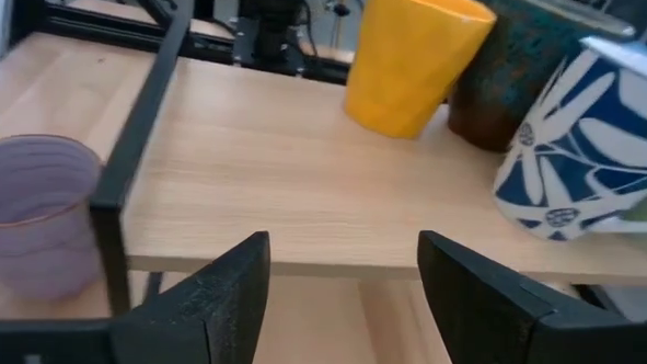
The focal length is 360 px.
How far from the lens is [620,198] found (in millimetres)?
203

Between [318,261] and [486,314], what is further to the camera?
[318,261]

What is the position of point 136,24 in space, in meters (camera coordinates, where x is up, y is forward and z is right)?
(0.271, 0.599, -0.323)

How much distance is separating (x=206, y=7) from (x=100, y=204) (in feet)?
3.02

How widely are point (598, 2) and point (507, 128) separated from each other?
353.5 centimetres

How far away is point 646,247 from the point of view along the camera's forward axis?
0.827ft

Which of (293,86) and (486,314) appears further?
(293,86)

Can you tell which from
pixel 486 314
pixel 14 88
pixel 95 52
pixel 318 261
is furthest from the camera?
pixel 95 52

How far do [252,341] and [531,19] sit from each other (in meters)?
0.26

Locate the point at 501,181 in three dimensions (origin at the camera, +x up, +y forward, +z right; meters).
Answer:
(0.000, 0.250, 0.125)

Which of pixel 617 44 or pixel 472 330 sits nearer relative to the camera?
pixel 472 330

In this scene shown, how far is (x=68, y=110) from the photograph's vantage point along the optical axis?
0.43 m

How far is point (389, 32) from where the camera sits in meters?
0.23

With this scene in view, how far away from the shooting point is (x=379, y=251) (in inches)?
7.59

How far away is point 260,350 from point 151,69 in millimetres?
217

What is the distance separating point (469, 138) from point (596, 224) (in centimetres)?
11.5

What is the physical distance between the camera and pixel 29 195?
250 mm

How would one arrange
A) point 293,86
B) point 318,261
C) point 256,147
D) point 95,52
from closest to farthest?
point 318,261
point 256,147
point 293,86
point 95,52

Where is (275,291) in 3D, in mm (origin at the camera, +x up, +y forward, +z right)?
(-98, 319, -44)

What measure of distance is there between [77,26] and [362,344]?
630 mm

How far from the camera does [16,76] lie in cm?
44.9

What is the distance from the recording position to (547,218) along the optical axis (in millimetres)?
228

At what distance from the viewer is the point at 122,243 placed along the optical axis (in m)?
0.14
